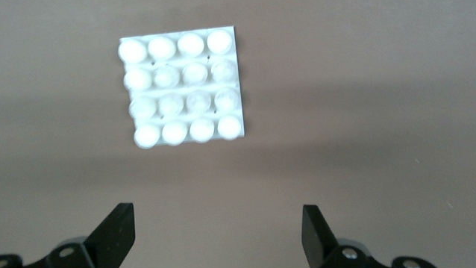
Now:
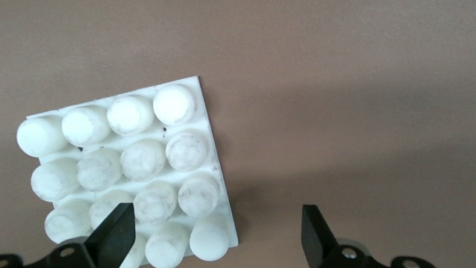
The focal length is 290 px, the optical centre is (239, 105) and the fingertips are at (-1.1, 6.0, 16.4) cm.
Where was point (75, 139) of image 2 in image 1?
[157, 55]
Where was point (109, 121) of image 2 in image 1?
[178, 47]
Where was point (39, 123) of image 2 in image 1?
[135, 42]
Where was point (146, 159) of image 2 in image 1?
[199, 72]
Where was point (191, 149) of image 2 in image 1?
[227, 69]
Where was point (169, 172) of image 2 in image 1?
[211, 83]
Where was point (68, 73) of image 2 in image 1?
[150, 13]
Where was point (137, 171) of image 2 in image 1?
[193, 79]
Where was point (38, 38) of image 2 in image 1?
out of view
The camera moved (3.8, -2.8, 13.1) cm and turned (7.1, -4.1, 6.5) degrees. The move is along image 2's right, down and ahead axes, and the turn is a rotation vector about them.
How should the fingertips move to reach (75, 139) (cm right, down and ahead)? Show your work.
Same point in image 1: (157, 55)
Lens distortion: small
Without the rotation = (157, 55) rotated by (-7.1, 4.1, -6.5) degrees = (177, 100)
Parallax in x = 177 - 75 = 102 px
Pixels from centre = 177 - 239 = -62 px
Depth = (focal length × move right - pixels from centre × move ahead) / parallax = (290 × 3.8 - (-62) × 13.1) / 102 = (1102 - (-812.2)) / 102 = 1914.2 / 102 = 18.8 cm
Right of the camera = (x - centre x) × depth / focal length = (75 - 239) × 18.8 / 290 = -10.6 cm
Down from the camera = (y - centre y) × depth / focal length = (139 - 105) × 18.8 / 290 = 2.2 cm
From the fingertips = (right, down, depth) - fingertips = (-10.6, 2.2, 18.8) - (-1.1, 6.0, 16.4) = (-9.5, -3.8, 2.4) cm
Between the fingers? no
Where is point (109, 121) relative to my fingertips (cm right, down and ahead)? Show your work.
Same point in image 1: (178, 47)
Lens distortion: small
Without the rotation = (178, 47) rotated by (-7.1, 4.1, -6.5) degrees = (196, 90)
Parallax in x = 196 - 109 = 87 px
Pixels from centre = 196 - 239 = -43 px
Depth = (focal length × move right - pixels from centre × move ahead) / parallax = (290 × 3.8 - (-43) × 13.1) / 87 = (1102 - (-563.3)) / 87 = 1665.3 / 87 = 19.1 cm
Right of the camera = (x - centre x) × depth / focal length = (109 - 239) × 19.1 / 290 = -8.6 cm
Down from the camera = (y - centre y) × depth / focal length = (121 - 105) × 19.1 / 290 = 1.1 cm
From the fingertips = (right, down, depth) - fingertips = (-8.6, 1.1, 19.1) - (-1.1, 6.0, 16.4) = (-7.5, -4.9, 2.7) cm
Between the fingers? no
